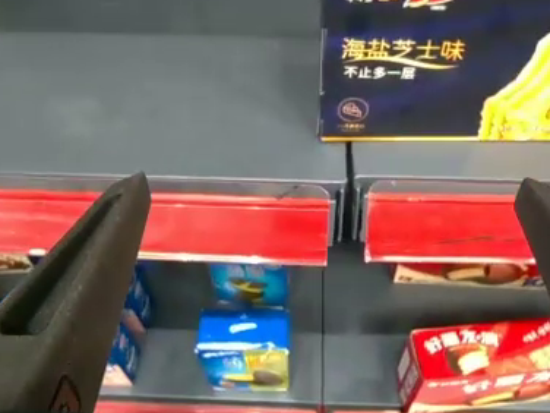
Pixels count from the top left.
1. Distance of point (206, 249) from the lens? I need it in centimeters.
27.1
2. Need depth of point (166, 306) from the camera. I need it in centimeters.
65.7
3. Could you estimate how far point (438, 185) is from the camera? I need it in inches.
9.7
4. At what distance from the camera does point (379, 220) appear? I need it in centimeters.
25.3
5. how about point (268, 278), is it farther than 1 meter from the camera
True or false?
False
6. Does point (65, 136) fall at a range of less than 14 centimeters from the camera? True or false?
False
